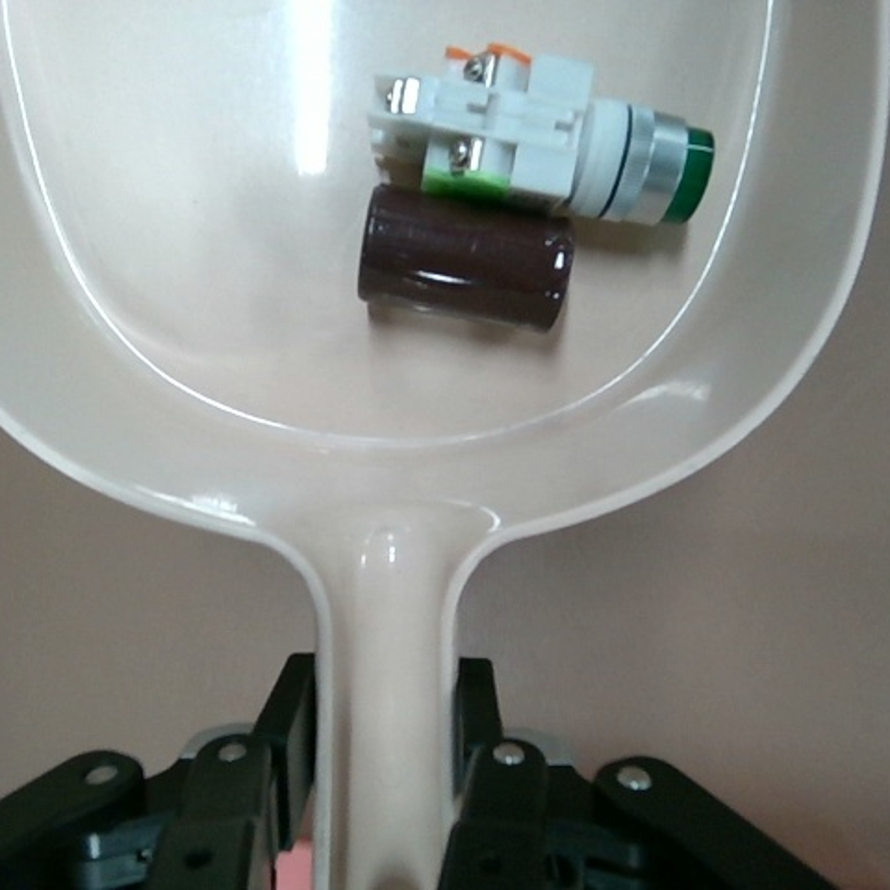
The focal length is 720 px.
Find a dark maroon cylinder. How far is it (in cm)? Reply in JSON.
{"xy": [440, 254], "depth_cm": 17.0}
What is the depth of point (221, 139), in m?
0.176
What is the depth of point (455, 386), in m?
0.183
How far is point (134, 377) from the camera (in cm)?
16.9
